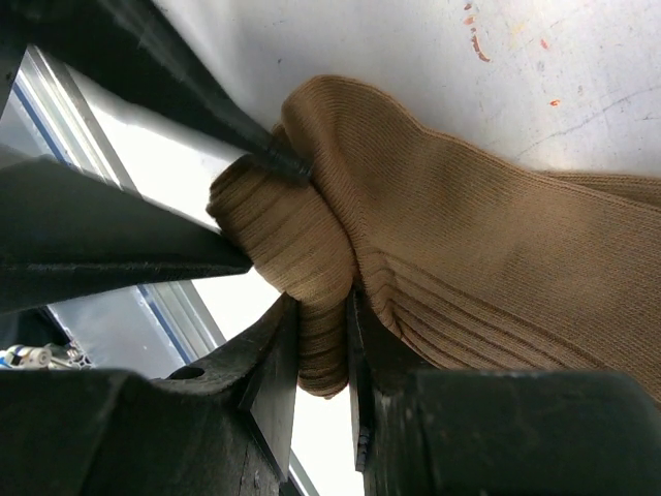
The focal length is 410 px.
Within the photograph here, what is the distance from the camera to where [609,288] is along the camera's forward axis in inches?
3.80

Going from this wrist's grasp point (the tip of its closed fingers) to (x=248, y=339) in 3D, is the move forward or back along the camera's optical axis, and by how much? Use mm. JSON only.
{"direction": "back", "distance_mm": 54}

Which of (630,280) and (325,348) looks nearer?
(630,280)

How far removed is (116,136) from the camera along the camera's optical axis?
23.0 centimetres

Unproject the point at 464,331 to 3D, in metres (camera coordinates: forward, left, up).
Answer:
(0.127, -0.039, -0.027)

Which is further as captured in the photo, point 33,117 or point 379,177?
point 33,117

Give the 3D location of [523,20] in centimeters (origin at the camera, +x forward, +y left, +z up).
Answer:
(8.6, -3.9, 4.8)

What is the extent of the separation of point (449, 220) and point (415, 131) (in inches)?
1.05

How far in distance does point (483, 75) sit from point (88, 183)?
10.6 cm

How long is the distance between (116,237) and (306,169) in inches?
2.12

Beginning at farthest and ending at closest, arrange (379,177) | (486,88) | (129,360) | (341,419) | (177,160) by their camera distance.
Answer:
(129,360) → (341,419) → (177,160) → (379,177) → (486,88)

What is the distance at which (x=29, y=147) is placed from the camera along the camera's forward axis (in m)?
0.314

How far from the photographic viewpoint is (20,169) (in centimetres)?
9.6

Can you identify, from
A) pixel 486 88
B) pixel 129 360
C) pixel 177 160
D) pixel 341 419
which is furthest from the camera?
pixel 129 360

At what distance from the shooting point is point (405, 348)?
89 millimetres

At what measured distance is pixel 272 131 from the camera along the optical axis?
136 mm

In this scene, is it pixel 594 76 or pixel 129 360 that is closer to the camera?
pixel 594 76

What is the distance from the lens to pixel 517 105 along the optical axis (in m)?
0.094

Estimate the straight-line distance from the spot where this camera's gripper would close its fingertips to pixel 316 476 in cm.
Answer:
20.0

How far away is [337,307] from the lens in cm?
13.0

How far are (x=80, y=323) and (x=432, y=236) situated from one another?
1.916ft

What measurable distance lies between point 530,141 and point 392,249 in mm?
52

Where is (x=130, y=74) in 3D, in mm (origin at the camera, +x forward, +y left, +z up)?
(72, 37, 31)

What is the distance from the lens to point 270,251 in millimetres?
126

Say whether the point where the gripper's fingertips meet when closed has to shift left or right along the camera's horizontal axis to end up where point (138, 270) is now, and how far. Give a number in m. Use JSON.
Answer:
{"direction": "left", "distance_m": 0.043}

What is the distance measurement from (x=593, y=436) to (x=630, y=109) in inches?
3.05

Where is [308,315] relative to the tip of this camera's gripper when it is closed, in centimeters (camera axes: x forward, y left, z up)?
(-2.1, 0.4, -0.4)
